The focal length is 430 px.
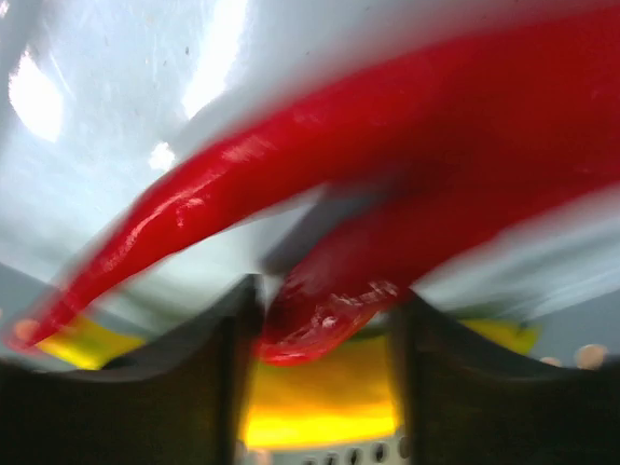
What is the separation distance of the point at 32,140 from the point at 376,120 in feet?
0.319

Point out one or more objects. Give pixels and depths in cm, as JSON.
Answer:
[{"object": "chili", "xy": [426, 242], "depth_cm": 10.5}]

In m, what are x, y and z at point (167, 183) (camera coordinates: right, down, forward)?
(-0.036, -0.012, 0.108)

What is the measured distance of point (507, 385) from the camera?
3.8 centimetres

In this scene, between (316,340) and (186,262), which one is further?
(186,262)

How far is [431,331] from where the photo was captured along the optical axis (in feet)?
0.299

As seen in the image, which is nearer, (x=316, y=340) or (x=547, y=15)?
(x=547, y=15)

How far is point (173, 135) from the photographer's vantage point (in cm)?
11.2

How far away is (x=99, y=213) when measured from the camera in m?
0.139

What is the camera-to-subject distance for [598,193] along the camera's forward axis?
9.3 cm

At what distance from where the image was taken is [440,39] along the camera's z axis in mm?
82

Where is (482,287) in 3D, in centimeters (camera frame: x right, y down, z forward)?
(5.8, 1.8, 13.9)

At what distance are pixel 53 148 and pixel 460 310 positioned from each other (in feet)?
0.458

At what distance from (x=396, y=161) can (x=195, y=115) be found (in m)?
0.051

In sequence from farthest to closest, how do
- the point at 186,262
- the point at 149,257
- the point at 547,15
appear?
the point at 186,262 → the point at 149,257 → the point at 547,15

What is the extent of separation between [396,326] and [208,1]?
0.079m

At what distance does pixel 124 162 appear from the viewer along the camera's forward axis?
122 millimetres

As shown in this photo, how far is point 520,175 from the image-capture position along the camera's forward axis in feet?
0.300
